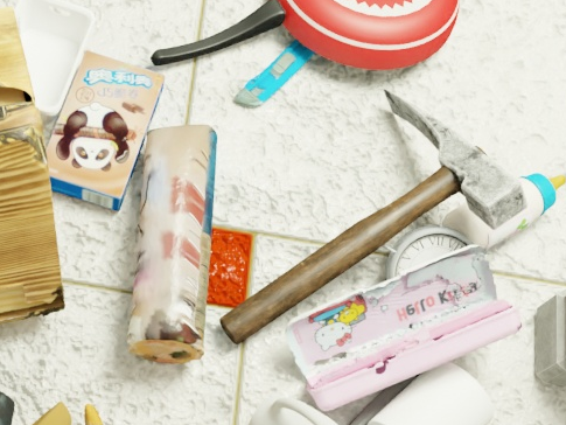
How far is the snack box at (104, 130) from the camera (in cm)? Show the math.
Opposite edges: (124, 63), (75, 197)
Real size parallel to the image plane ~ 14.4 cm
Size in pixels = sqrt((124 - 75)**2 + (197 - 63)**2) = 143 px
Focal length ~ 1070 px
Distance from the camera = focal length * real size / size in pixels = 1070 * 14.4 / 143 = 107.7 cm
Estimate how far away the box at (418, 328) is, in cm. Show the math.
Opposite edges: (297, 367), (494, 285)
Real size parallel to the image plane ~ 19.7 cm
Size in pixels = sqrt((494 - 297)**2 + (367 - 285)**2) = 213 px
Distance from the camera = focal length * real size / size in pixels = 1070 * 19.7 / 213 = 99.0 cm
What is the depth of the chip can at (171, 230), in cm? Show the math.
Opposite edges: (183, 124), (163, 362)
Real size parallel to the image plane ~ 22.7 cm
Size in pixels = sqrt((183 - 163)**2 + (362 - 124)**2) = 239 px
Distance from the camera = focal length * real size / size in pixels = 1070 * 22.7 / 239 = 101.6 cm
